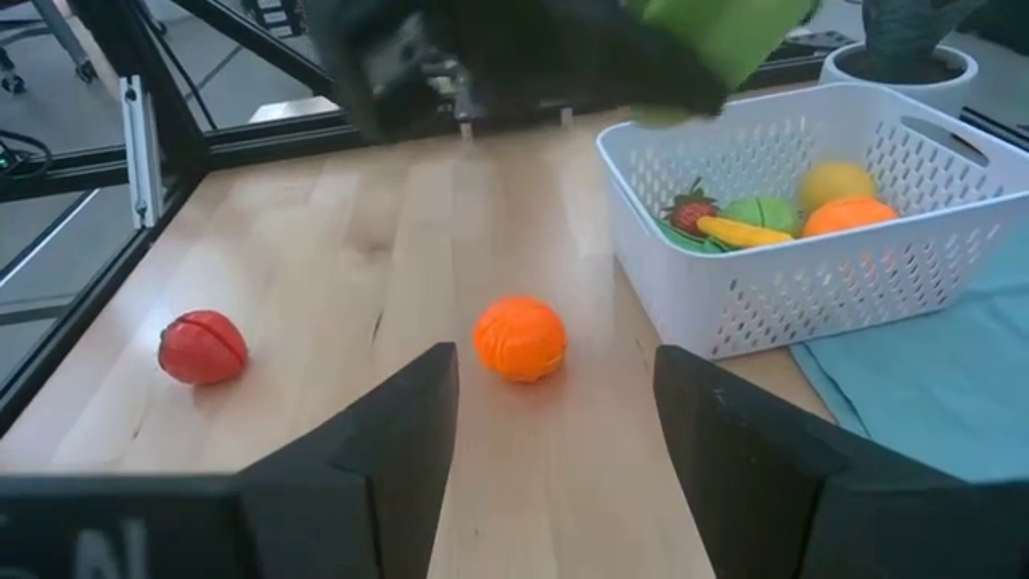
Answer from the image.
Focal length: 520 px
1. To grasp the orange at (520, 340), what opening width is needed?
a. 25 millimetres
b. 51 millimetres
b.
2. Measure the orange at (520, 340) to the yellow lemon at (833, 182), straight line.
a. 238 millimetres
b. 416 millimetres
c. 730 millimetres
a.
